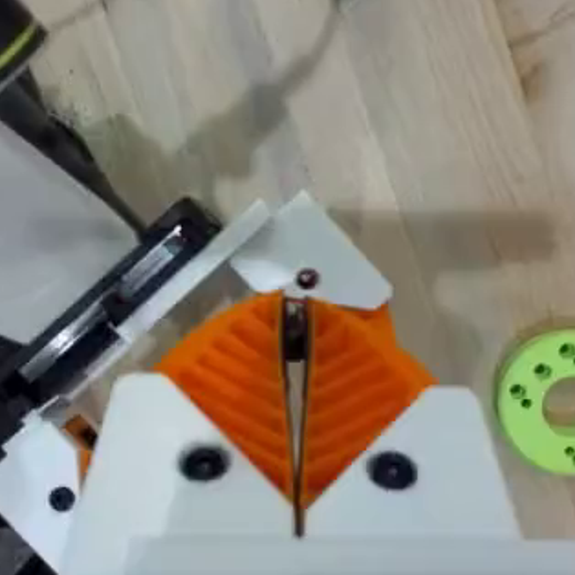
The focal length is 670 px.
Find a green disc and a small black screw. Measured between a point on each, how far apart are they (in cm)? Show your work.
Green disc: at (574, 449), depth ~ 41.0 cm
Small black screw: at (390, 467), depth ~ 13.5 cm
Offset across the image ~ 16.8 cm
Depth offset = 41.0 - 13.5 = 27.5 cm
Total distance = sqrt(offset across the image**2 + depth offset**2) = sqrt(16.8**2 + 27.5**2) = 32.2 cm
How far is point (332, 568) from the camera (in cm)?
10.9
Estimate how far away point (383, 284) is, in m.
0.251
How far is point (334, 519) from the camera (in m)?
0.122
